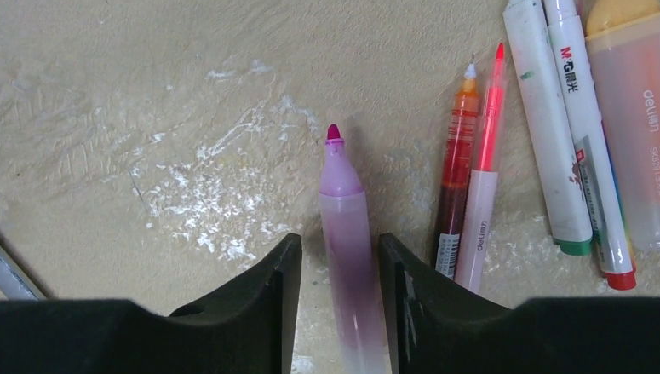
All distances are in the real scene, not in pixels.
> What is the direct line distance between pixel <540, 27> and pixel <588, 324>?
4.7 inches
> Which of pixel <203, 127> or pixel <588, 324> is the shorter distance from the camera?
pixel <588, 324>
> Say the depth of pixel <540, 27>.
4.7 inches
